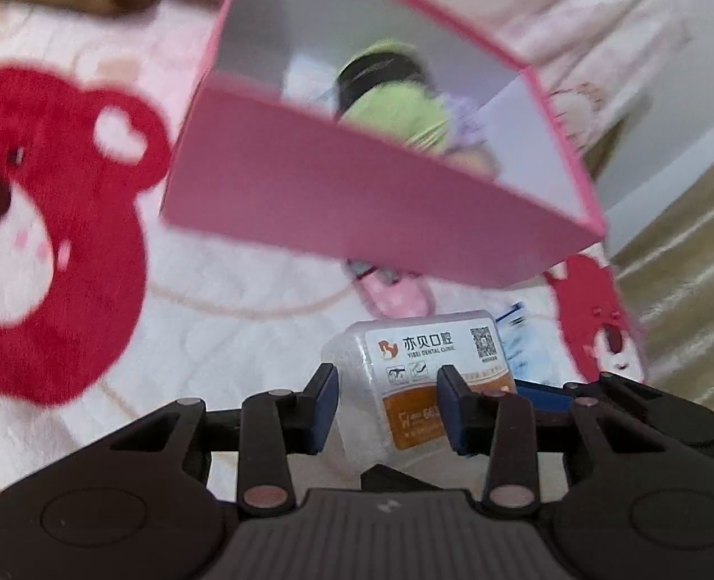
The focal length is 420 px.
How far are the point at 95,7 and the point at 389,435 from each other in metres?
0.345

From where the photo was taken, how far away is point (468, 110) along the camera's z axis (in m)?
0.387

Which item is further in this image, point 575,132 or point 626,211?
point 626,211

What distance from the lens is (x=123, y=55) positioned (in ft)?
0.779

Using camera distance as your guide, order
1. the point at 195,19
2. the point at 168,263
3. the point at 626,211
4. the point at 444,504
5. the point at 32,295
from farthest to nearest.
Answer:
the point at 626,211 → the point at 195,19 → the point at 168,263 → the point at 32,295 → the point at 444,504

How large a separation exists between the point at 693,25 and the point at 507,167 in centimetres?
38.8

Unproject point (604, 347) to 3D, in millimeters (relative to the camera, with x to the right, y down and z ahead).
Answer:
(269, 63, 403)

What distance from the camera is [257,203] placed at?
0.208 meters

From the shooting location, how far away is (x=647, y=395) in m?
0.212

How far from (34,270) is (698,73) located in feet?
3.379

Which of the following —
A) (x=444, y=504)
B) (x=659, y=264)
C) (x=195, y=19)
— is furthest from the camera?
(x=659, y=264)

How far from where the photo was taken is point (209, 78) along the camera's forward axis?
134 millimetres

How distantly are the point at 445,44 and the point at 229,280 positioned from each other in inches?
11.07

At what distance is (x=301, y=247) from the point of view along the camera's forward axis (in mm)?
254

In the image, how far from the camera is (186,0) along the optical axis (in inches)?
11.64

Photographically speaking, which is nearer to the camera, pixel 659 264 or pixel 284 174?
pixel 284 174

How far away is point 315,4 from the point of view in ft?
0.937

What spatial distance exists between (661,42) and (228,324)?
0.578 metres

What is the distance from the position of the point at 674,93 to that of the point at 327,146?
858 mm

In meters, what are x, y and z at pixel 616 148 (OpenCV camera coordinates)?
(0.551, -0.308, 0.746)

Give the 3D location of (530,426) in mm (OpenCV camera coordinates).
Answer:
(38, 30, 84)

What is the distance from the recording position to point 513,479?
6.5 cm
